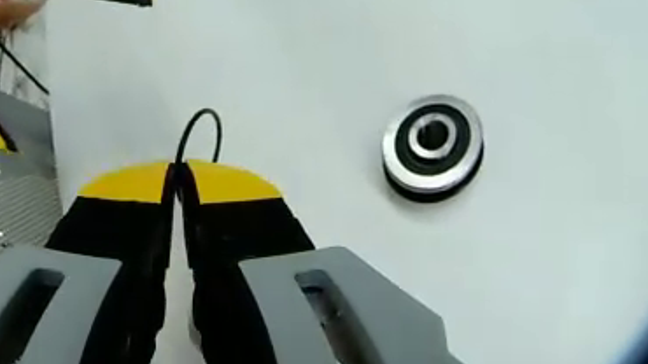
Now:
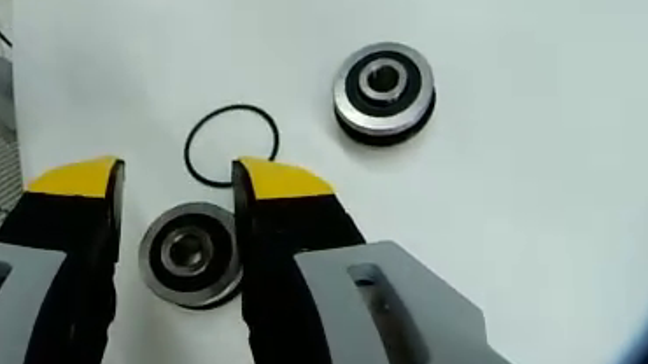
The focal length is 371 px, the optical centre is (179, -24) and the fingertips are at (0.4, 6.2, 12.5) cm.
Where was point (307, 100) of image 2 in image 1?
[353, 152]
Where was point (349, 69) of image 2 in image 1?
[398, 125]
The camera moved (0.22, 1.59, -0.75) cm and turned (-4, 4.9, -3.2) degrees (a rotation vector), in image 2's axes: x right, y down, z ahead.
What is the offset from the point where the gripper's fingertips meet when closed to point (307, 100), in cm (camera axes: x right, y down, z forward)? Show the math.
In image 1: (353, 152)
Lens distortion: too large to triangulate
Estimated depth: about 15.3 cm
Right of the camera: about 5.7 cm
Down from the camera: about 5.6 cm
From the fingertips = (right, down, depth) - fingertips = (5.7, 5.6, 15.3) - (0.4, 6.2, 12.5) = (5.3, -0.6, 2.8) cm
If I closed now, would that point be between the fingertips? no
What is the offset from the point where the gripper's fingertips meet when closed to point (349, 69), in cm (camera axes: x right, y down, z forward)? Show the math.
In image 1: (398, 125)
Lens distortion: too large to triangulate
Estimated depth: about 13.6 cm
Right of the camera: about 6.9 cm
Down from the camera: about 3.8 cm
From the fingertips = (right, down, depth) - fingertips = (6.9, 3.8, 13.6) - (0.4, 6.2, 12.5) = (6.5, -2.4, 1.1) cm
If I closed now, would that point be between the fingertips? no
